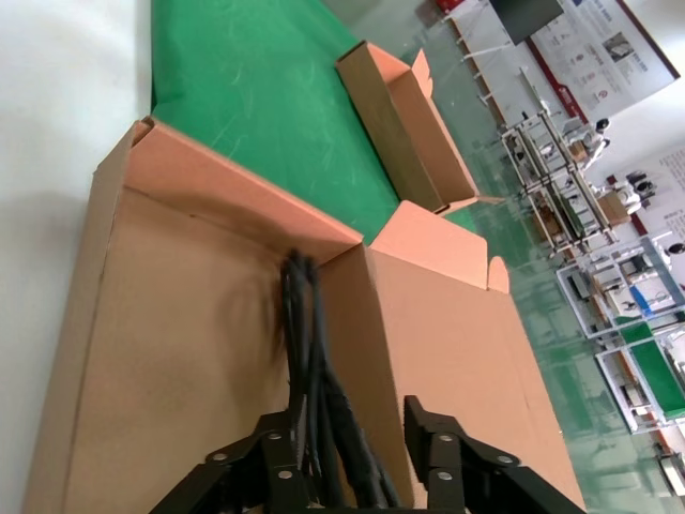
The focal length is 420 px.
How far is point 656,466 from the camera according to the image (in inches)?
166.51

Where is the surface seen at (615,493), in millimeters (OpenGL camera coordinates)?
(1954, -1689, -2985)

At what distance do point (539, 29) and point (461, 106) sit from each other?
2317 millimetres

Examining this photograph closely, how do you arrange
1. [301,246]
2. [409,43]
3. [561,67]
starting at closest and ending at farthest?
[301,246] < [409,43] < [561,67]

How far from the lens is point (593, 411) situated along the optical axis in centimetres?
348.7

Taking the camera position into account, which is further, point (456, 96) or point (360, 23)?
point (456, 96)

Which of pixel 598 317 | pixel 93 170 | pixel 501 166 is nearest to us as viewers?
pixel 93 170

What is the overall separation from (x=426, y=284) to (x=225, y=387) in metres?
0.181

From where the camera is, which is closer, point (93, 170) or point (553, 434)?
point (93, 170)

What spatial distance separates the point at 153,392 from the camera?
20.1cm

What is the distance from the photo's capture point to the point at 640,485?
352.6 centimetres

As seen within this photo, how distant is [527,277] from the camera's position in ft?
12.191

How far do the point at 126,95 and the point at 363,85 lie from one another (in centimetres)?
34.1

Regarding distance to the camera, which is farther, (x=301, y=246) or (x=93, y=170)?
(x=301, y=246)

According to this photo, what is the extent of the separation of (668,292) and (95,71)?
17.932 ft

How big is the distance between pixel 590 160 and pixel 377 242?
593.3cm

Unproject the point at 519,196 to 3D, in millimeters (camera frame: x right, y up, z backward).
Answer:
(2152, 764, -5138)

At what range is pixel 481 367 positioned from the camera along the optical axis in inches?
13.70

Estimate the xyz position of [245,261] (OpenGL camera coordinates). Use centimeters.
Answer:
(-6.7, -0.2, -28.5)

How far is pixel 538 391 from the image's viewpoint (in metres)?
0.400

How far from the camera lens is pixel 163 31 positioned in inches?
12.79

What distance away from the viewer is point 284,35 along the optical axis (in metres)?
0.494

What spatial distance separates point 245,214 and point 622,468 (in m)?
4.241
